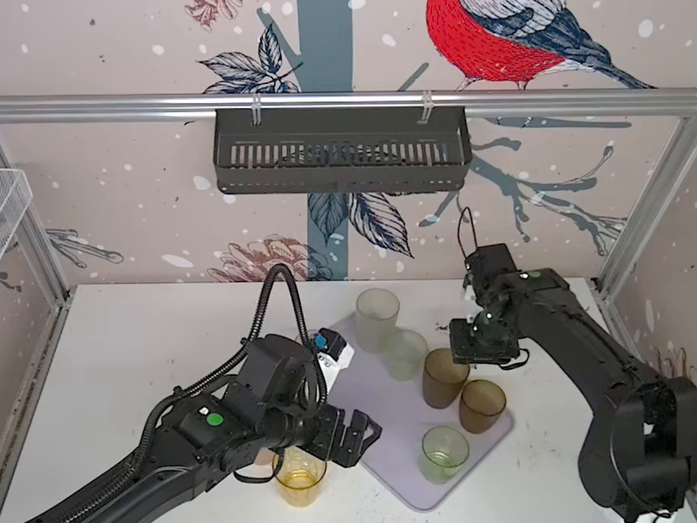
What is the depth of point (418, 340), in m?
1.048
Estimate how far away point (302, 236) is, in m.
1.190
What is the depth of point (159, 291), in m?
1.229
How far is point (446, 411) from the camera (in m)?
1.021
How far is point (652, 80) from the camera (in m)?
0.927
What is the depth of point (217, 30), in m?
0.883
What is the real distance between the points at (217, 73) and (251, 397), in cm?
60.8
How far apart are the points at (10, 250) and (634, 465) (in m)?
1.084
